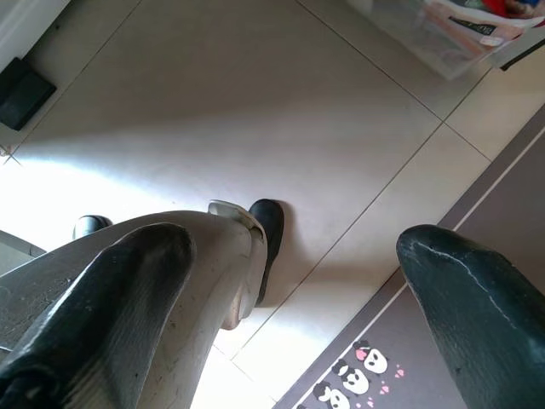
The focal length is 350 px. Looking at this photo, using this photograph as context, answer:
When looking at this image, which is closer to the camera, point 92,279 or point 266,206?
point 92,279

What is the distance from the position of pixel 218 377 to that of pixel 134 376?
0.646 metres

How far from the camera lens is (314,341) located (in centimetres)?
62.2

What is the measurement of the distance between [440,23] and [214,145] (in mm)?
404

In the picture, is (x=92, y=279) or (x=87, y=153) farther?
(x=87, y=153)

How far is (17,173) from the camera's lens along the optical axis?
657 millimetres

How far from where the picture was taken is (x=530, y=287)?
0.065 m

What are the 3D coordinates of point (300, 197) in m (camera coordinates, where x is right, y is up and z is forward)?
(0.047, 0.008, 0.618)

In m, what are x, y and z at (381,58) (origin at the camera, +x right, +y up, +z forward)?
(0.189, 0.252, 0.600)

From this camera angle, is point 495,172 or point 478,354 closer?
point 478,354

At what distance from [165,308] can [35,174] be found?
71.5 cm

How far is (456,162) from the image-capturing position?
595 mm

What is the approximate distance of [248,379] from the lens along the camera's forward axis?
0.634 m

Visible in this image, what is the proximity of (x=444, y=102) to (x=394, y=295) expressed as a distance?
0.347m

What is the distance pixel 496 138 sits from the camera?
0.590 meters

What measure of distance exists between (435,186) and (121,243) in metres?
0.605

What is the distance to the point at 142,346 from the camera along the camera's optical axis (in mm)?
73

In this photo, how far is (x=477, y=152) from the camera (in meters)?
0.593

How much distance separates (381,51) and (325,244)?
35.3cm

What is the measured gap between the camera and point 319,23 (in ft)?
1.995

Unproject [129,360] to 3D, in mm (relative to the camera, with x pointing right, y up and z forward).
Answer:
(-29, -31, 67)
